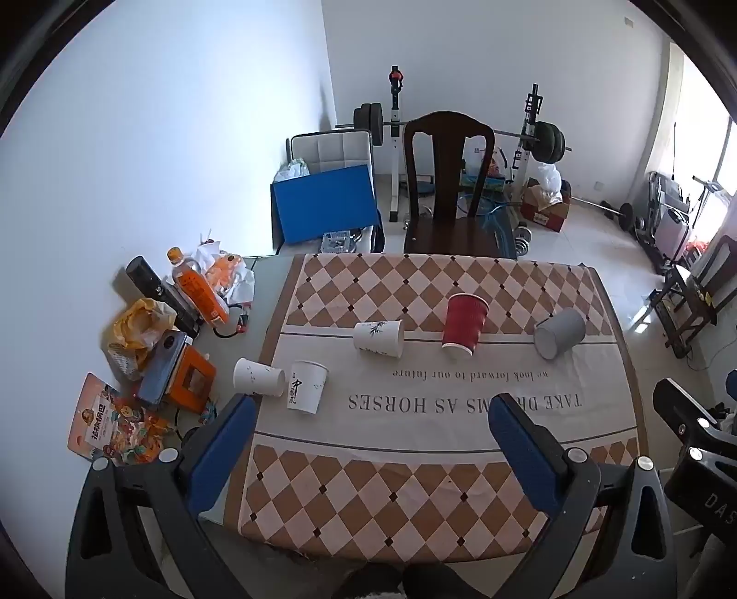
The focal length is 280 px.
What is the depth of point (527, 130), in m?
1.511
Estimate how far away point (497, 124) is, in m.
1.759
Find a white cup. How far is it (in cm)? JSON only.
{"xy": [307, 386], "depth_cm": 47.9}
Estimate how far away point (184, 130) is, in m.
0.515
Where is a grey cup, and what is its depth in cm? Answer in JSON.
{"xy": [560, 332], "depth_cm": 47.6}
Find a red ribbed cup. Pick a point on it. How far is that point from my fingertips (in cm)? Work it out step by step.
Where the fingertips would meet: at (369, 386), depth ≈ 13.1 cm
Red ribbed cup: at (464, 324), depth ≈ 51.7 cm
Forward = object depth - fingertip depth = 51.7 - 13.1 = 38.6 cm
Right of the fingertips ≈ 17.9 cm
Down from the fingertips ≈ -1.2 cm
Straight-line distance = √(forward² + right² + down²) = √(38.6² + 17.9² + (-1.2)²) = 42.6 cm
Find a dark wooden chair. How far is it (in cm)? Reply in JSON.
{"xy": [449, 184], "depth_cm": 121.7}
